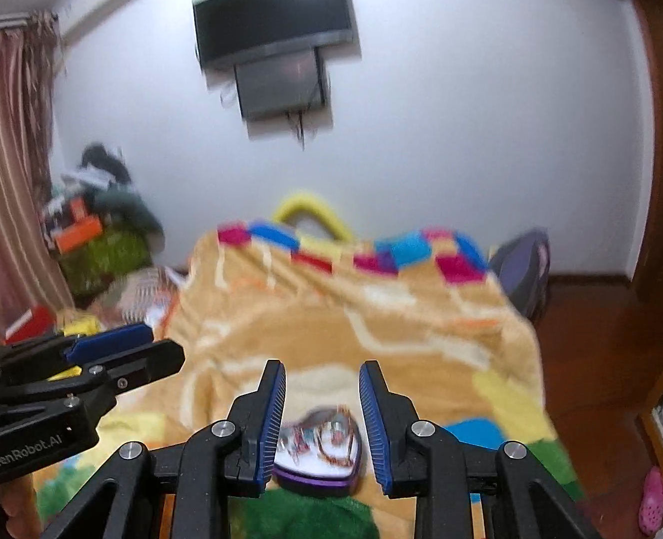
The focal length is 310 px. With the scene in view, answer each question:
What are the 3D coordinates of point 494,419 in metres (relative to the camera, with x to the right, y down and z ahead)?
(0.182, 0.160, 0.276)

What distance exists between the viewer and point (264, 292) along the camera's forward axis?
64.2cm

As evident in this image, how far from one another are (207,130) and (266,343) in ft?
4.39

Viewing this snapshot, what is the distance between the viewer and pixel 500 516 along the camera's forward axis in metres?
0.05

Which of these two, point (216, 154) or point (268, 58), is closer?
point (268, 58)

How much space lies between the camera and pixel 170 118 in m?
1.34

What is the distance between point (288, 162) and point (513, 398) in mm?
1345

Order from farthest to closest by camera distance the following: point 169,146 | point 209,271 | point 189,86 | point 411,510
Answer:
point 169,146 > point 189,86 > point 209,271 > point 411,510

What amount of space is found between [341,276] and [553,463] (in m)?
0.59

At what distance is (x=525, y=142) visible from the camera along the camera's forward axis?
1.17m

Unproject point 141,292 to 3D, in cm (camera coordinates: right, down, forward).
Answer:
(-71.1, 7.4, 100.1)

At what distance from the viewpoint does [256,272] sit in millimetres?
692

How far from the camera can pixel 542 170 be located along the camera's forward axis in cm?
120.9

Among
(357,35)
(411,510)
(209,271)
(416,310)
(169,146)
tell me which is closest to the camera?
(411,510)

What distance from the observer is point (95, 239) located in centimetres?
125.7

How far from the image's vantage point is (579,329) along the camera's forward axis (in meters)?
1.13

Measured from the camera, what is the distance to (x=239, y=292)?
63.8cm

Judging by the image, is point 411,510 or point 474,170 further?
point 474,170

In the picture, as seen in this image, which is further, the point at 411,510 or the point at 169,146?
the point at 169,146

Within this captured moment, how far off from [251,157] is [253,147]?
5.4 centimetres

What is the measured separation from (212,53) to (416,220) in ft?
4.16

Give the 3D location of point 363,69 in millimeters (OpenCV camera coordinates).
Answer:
(147, -884, 1151)

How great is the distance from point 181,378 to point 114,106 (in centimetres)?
179.7
